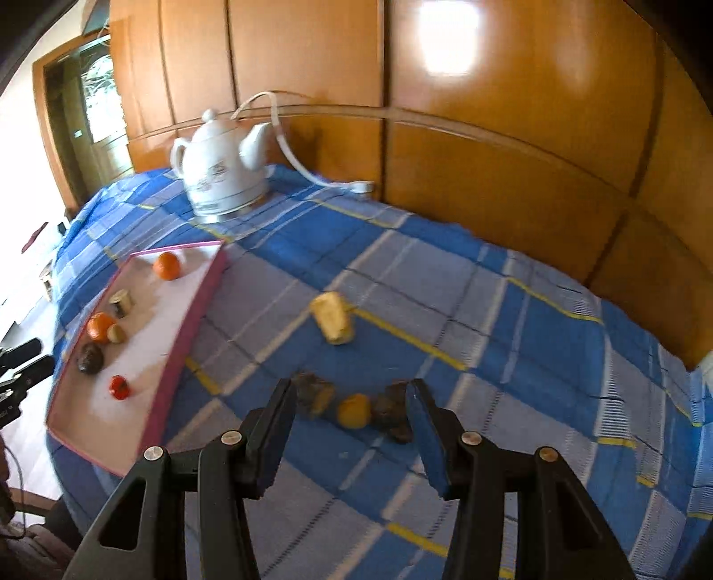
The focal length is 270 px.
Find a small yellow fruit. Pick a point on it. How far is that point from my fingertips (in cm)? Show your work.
Where the fingertips would meet: at (352, 387), depth ≈ 12.9 cm
Small yellow fruit: at (354, 412), depth ≈ 19.9 cm
Ahead = object depth - fingertip depth = 19.9 - 12.9 = 7.0 cm
Right of the fingertips ≈ 0.2 cm
Down from the fingertips ≈ 4.0 cm
Total distance = √(ahead² + right² + down²) = √(7.0² + 0.2² + 4.0²) = 8.1 cm
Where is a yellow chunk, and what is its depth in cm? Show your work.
Location: (333, 318)
Edge pixels: (320, 295), (347, 342)
Span in pixels = √((347 - 320)² + (342 - 295)²) = 54 px
Physical span ≈ 5.2 cm
Depth = focal length × physical span / span in pixels = 270 × 5.2 / 54 = 26.0 cm
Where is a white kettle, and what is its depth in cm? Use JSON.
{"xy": [221, 172], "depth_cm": 35.7}
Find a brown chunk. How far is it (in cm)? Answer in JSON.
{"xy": [317, 395], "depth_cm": 19.5}
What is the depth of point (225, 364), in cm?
24.4
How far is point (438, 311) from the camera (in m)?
0.29
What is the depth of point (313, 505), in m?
0.17
